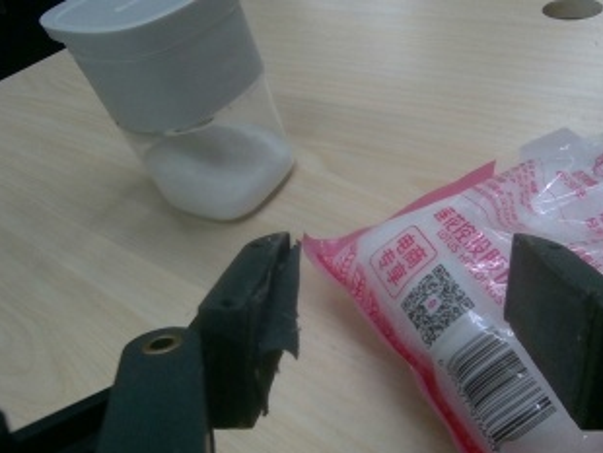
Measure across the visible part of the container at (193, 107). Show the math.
Physical size: about 8.0 cm
Opposite edges: (124, 131), (252, 39)
Apparent size = sqrt((252 - 124)^2 + (131 - 39)^2) = 158 px
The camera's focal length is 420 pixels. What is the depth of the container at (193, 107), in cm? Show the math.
Distance from the camera = focal length * physical size / apparent size = 420 * 8.0 / 158 = 21.3 cm
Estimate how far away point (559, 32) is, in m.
0.350
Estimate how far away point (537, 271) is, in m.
0.086
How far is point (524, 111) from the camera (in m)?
0.282
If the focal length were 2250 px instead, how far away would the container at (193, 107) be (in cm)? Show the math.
Distance from the camera = focal length * physical size / apparent size = 2250 * 8.0 / 158 = 113.9 cm
